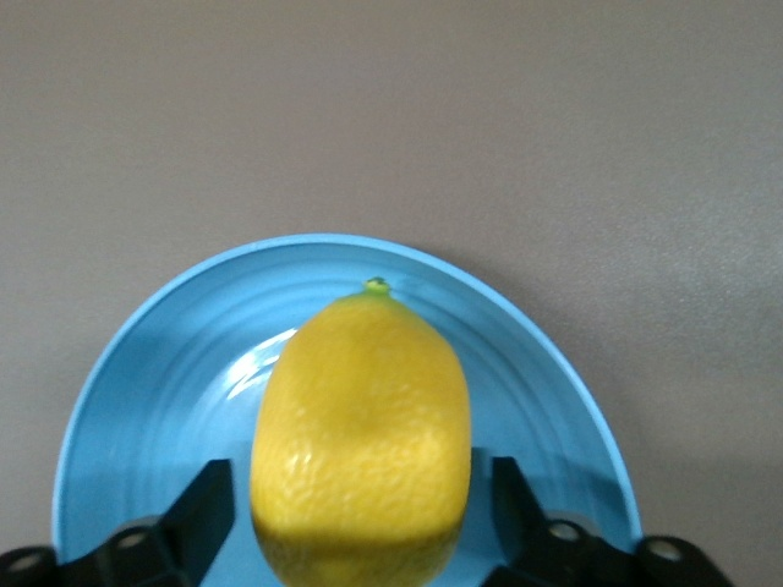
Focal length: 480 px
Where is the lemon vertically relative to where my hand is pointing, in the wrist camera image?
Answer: 3 centimetres up
